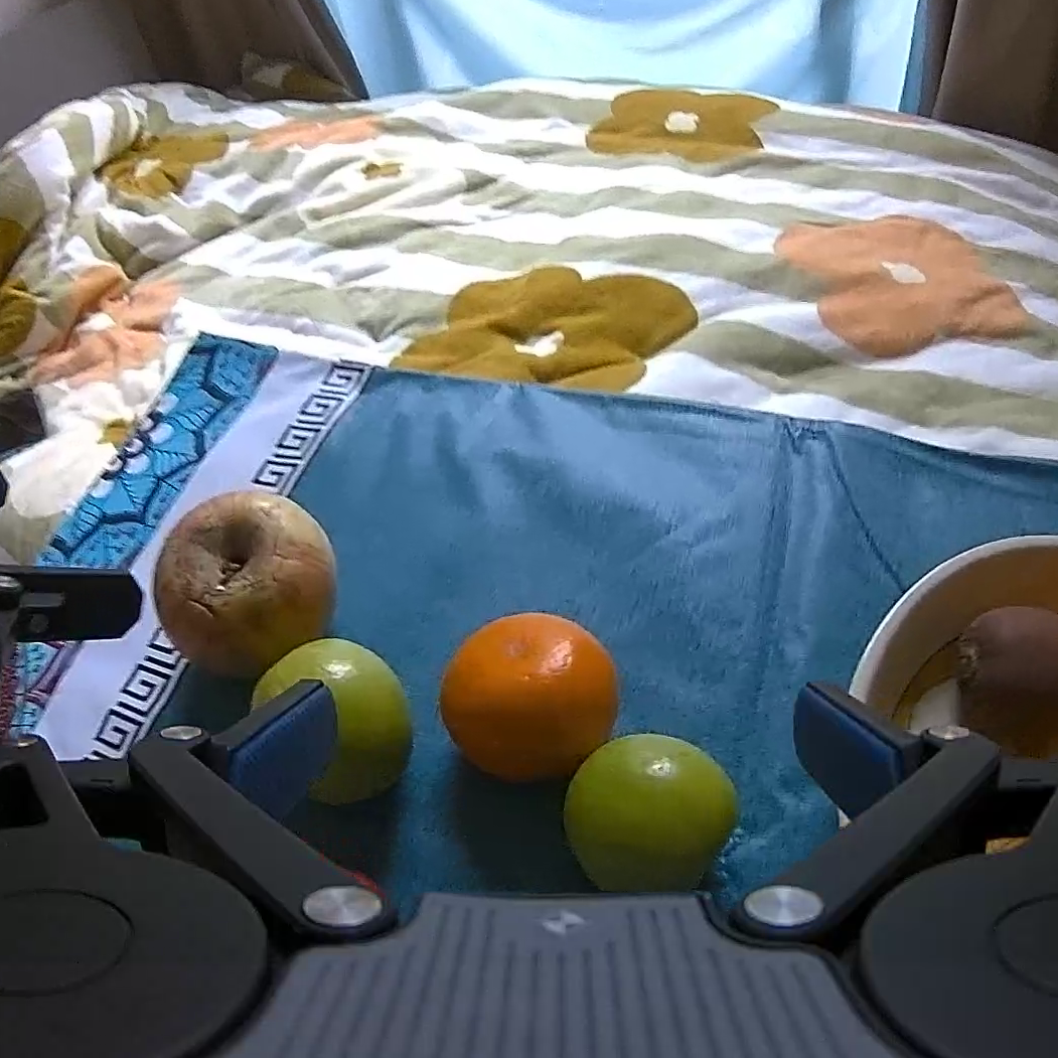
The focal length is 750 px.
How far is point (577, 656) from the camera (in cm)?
23.7
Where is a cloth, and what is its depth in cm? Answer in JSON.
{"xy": [737, 553], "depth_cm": 30.7}
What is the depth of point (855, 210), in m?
0.84
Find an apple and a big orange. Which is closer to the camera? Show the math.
Apple: at (245, 576), depth: about 25.2 cm
Big orange: at (530, 690), depth: about 22.9 cm
Compare the depths: 22.9 < 25.2
Closer to the camera: big orange
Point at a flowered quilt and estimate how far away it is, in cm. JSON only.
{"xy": [910, 276], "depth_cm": 74.5}
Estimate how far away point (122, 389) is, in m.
0.77
